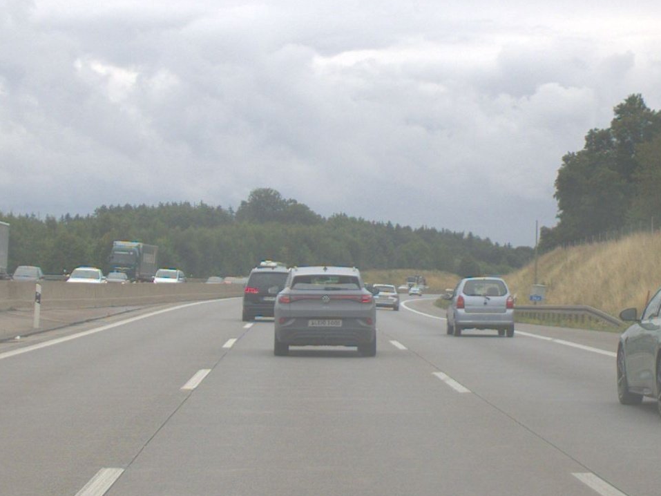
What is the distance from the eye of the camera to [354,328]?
132 ft

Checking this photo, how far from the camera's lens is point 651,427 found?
2289 cm

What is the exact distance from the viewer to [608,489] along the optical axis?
1646cm

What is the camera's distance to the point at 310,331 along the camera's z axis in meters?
40.2

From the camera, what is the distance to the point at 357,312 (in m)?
40.1

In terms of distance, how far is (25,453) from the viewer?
61.9 ft

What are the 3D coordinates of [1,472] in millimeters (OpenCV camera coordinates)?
(-2418, 1637, 17310)

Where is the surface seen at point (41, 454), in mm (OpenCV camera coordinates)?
(-2301, 1631, 18772)

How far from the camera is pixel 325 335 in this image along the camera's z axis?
4020cm

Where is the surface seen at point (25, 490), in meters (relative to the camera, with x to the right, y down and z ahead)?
(-2.06, 1.62, 15.88)

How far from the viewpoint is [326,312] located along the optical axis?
40096 millimetres

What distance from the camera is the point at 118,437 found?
20.7 meters
